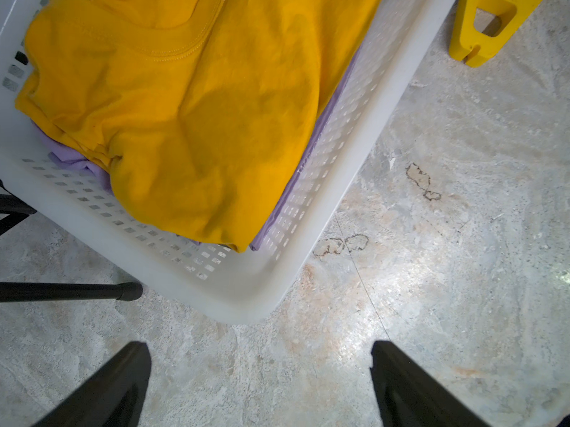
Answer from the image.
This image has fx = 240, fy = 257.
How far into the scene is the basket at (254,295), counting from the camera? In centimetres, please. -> ~15.1 centimetres
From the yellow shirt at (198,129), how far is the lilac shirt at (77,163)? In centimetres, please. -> ~10.2 centimetres
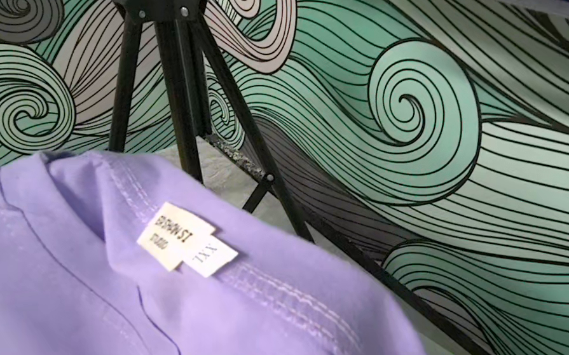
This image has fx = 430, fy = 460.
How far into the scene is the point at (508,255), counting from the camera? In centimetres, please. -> ~40.9 centimetres
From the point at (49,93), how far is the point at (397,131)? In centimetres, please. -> ~49.0 centimetres
